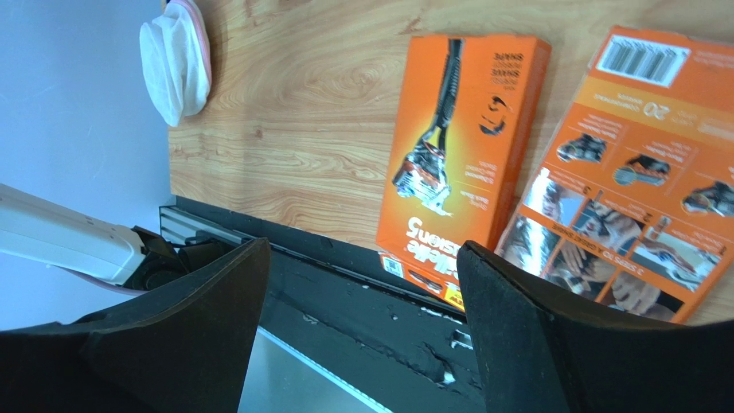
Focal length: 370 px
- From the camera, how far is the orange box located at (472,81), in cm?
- 25.6 cm.
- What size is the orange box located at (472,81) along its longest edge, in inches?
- 7.8 in.
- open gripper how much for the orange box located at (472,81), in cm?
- 10.1 cm.
